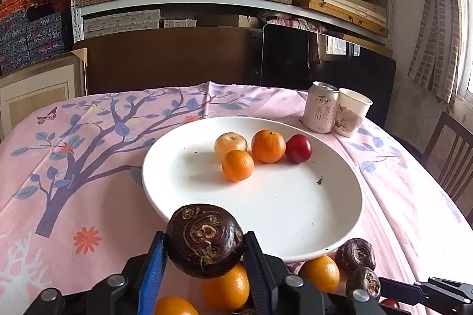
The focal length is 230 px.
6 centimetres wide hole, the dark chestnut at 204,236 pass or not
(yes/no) yes
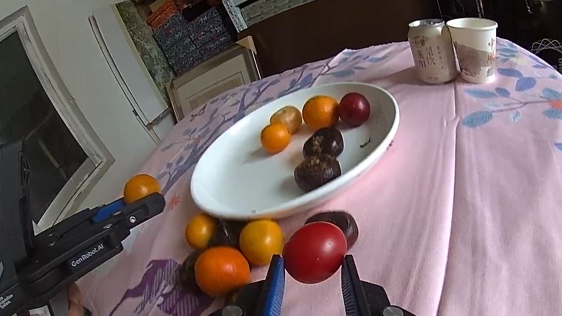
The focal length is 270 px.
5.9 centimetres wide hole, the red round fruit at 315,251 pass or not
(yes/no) yes
